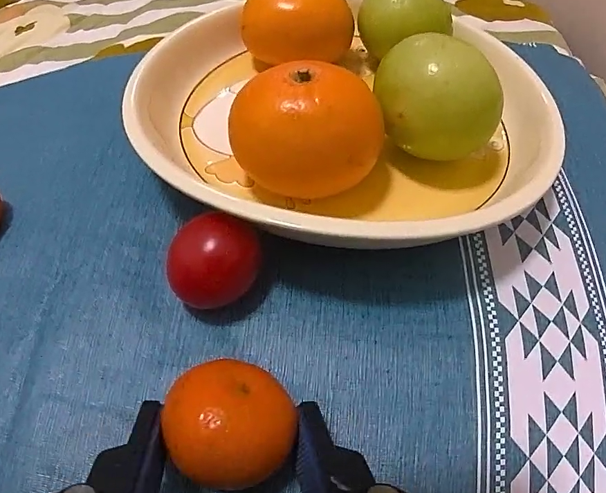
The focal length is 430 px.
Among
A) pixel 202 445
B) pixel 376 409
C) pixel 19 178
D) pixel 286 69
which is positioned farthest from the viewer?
pixel 19 178

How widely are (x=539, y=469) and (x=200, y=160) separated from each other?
18.0cm

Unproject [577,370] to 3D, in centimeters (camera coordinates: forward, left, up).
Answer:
(13.0, -10.5, -4.0)

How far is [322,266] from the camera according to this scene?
0.156m

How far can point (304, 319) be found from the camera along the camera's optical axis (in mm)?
144

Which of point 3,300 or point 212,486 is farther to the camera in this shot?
point 3,300

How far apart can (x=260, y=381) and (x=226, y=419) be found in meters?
0.014

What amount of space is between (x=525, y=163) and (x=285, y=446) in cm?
14.7

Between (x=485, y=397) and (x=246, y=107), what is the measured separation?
12.7 centimetres

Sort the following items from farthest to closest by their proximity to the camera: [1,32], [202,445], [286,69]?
[1,32]
[286,69]
[202,445]

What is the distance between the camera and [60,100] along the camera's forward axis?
243 millimetres

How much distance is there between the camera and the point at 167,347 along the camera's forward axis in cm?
13.7

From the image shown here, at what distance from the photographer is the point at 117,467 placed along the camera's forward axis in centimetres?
7.5

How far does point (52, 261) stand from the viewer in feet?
0.528

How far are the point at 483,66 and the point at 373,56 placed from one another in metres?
0.083

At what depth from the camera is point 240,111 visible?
14.5cm

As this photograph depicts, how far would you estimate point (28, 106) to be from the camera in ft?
0.804

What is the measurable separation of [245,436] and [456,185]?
13.2cm

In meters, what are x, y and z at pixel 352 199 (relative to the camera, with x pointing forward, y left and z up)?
(0.167, -0.020, 0.019)

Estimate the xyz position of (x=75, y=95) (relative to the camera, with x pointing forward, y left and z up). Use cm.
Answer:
(24.5, 14.7, 10.8)

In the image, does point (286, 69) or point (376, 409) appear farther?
point (286, 69)

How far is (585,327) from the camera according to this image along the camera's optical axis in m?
0.139

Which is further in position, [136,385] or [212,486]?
[136,385]
